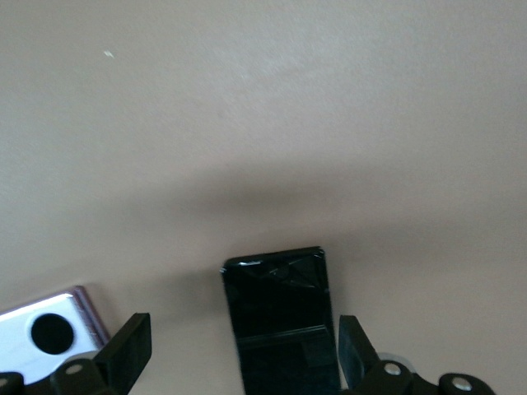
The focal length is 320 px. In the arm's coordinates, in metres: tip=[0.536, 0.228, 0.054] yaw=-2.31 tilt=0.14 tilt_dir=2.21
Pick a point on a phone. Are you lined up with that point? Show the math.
Phone: at (277, 291)
Going straight down, the gripper lands at: (252, 276)
Gap right in the picture: about 0.016 m
Gap up in the picture: about -0.011 m
Picture right, in the arm's axes = (cos(yaw), sin(yaw)) = (cos(-2.31), sin(-2.31)) = (-0.674, -0.739)
Picture up, in the arm's axes = (-sin(yaw), cos(yaw)) = (0.739, -0.674)
Move = gap right * picture right + gap up * picture up = 0.016 * (-0.674, -0.739) + (-0.011) * (0.739, -0.674) = (-0.019, -0.004) m
New position = tip + move = (0.536, 0.228) + (-0.019, -0.004) = (0.517, 0.224) m
Distance to move = sqrt((-0.019)^2 + (-0.004)^2) = 0.019 m
Lined up (within 0.02 m)? 0.019 < 0.02, so yes
